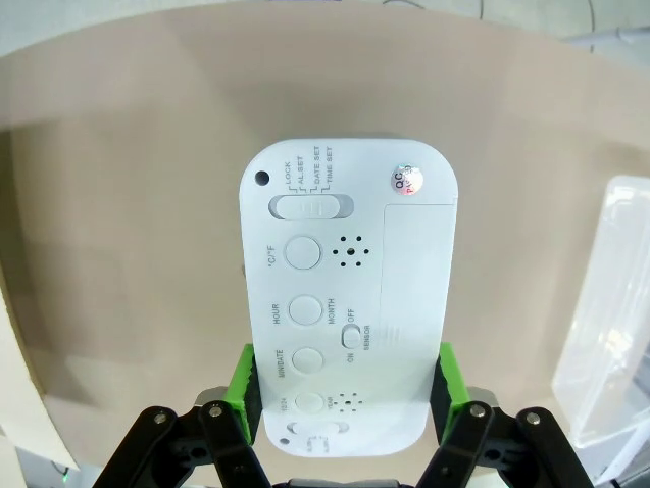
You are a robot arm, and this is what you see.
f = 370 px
Of the flat white plastic clock @ (346, 295) and the spot at (343, 96), is the latter farther from the camera?
Yes
Which of these is closer to the viewer: the spot at (28, 223) or the spot at (544, 322)?
Should be the spot at (28, 223).
Compute the depth of the spot at (128, 151) in camera coordinates. Use metres. Round it.
Around 0.29 metres.
What depth does the camera see the spot at (543, 310) at, in metres? Round it.
Roughly 0.37 metres from the viewpoint.
Say how far the spot at (162, 404) is from the flat white plastic clock @ (346, 295). Use metres. Round it.
Straight line: 0.39 metres.
Please report the distance between the lens and the spot at (92, 400). Use metres. Round it.
Its depth is about 0.39 metres.
How far is the spot at (162, 404) from me, looking through this camera, in metres? Round it.
Close to 0.39 metres.
